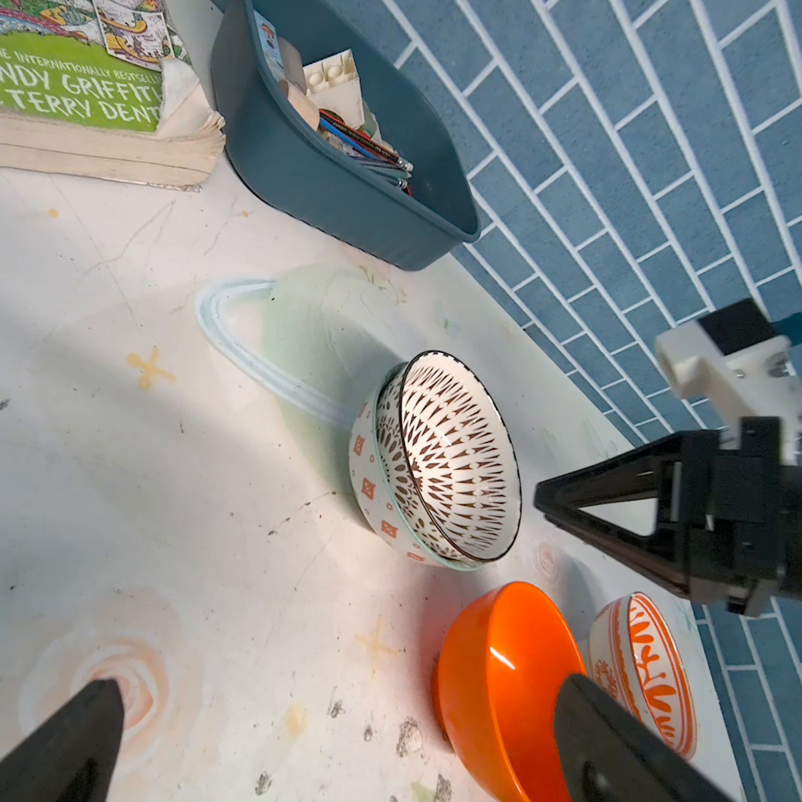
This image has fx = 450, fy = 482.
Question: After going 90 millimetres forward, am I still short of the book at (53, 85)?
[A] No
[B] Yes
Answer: B

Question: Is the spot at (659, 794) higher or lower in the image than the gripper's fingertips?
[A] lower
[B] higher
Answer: A

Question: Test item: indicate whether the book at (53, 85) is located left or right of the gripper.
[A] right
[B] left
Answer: B

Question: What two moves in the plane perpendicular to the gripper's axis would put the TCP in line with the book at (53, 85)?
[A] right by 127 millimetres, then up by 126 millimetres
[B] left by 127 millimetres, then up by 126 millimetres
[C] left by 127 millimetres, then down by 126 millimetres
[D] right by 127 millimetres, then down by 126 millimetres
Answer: B

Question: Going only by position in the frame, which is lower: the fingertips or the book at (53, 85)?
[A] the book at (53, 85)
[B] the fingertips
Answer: B

